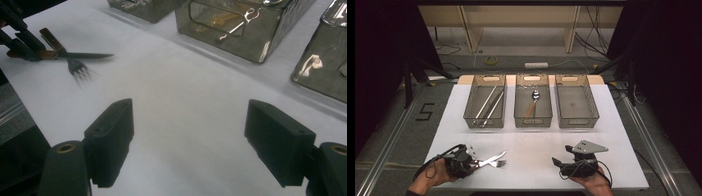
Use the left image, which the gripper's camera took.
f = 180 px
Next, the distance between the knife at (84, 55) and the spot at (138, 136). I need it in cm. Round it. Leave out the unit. 18
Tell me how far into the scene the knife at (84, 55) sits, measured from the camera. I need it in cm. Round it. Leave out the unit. 29
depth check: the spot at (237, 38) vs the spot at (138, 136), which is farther spot at (237, 38)
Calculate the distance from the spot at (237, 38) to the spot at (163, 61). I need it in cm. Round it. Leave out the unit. 11
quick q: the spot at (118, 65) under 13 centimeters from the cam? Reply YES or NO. NO
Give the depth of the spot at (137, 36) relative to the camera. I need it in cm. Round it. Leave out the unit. 31
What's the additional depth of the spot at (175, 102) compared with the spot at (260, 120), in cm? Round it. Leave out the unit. 13
